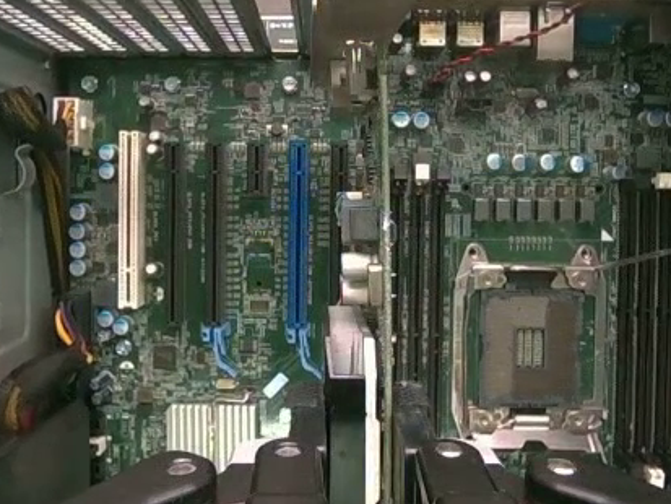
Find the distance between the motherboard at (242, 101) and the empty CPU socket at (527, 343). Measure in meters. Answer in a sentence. The distance separating the motherboard at (242, 101) and the empty CPU socket at (527, 343) is roughly 0.184 meters.
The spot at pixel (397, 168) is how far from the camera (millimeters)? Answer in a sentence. The spot at pixel (397, 168) sits 310 millimeters from the camera.
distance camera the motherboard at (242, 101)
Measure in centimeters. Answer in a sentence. Relative to the camera, the motherboard at (242, 101) sits at a depth of 31.1 centimeters.
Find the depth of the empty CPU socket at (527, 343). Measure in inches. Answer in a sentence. In this image, the depth of the empty CPU socket at (527, 343) is roughly 12.6 inches.
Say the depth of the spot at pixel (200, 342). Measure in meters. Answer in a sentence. The spot at pixel (200, 342) has a depth from the camera of 0.317 meters.
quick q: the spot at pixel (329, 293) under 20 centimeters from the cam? nope
